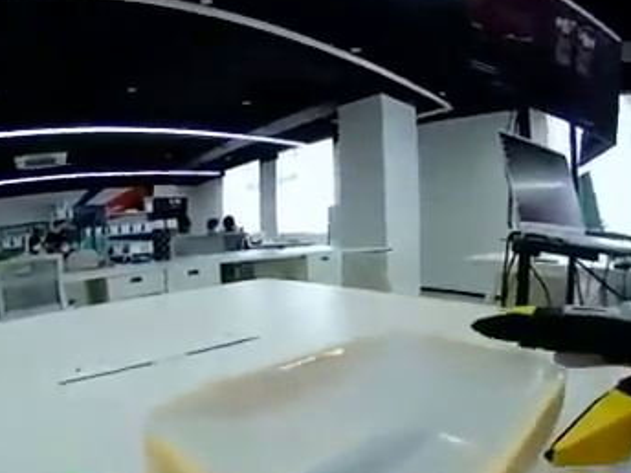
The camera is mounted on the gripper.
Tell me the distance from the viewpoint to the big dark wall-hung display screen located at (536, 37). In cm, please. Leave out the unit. 73.1
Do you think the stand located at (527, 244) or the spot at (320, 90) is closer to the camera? stand located at (527, 244)
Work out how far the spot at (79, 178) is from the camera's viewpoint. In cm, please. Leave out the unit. 574.2
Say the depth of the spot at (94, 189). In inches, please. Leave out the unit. 233.1
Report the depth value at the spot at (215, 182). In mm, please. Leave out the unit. 6195
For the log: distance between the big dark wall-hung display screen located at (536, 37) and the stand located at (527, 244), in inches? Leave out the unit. 20.1
